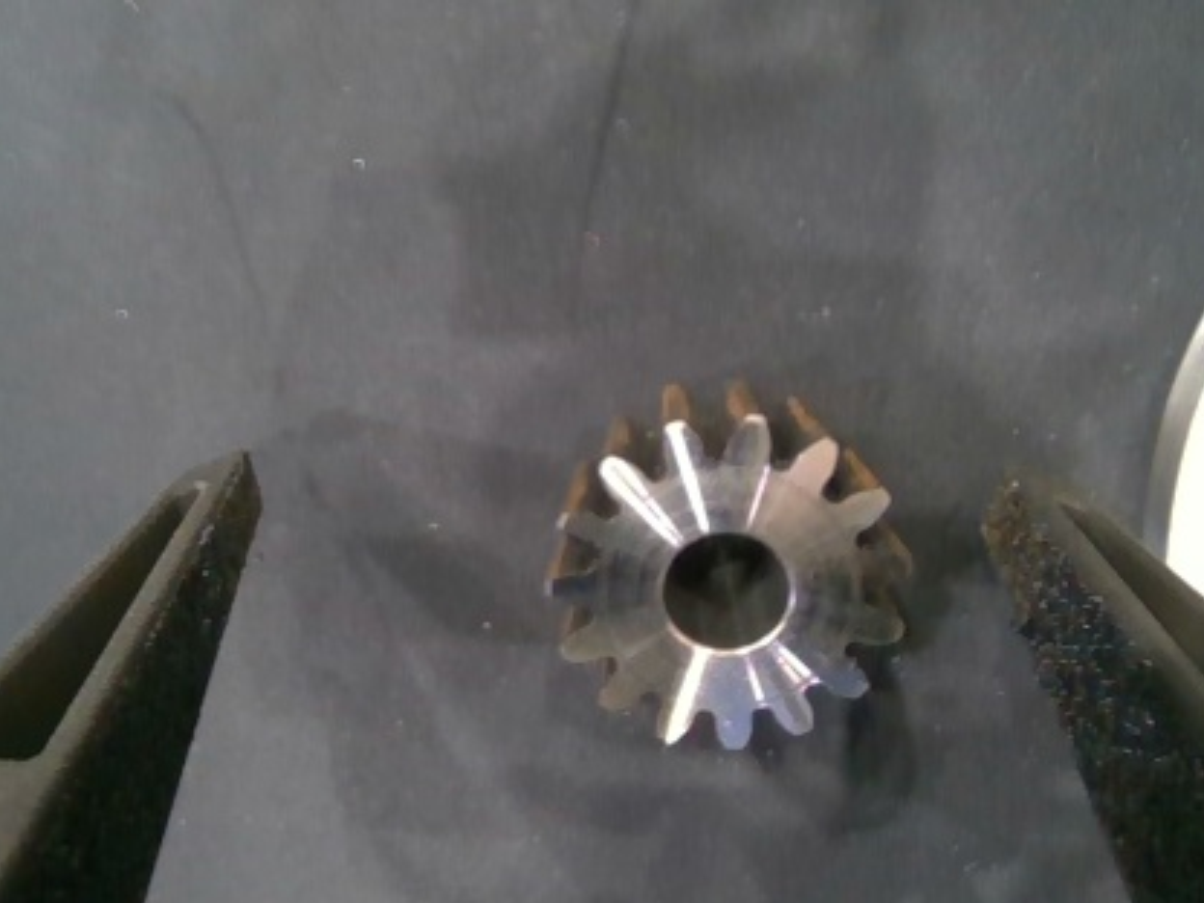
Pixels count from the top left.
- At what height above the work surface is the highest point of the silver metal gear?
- 2.6 cm.
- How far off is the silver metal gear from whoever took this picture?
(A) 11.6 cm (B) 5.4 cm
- (A)
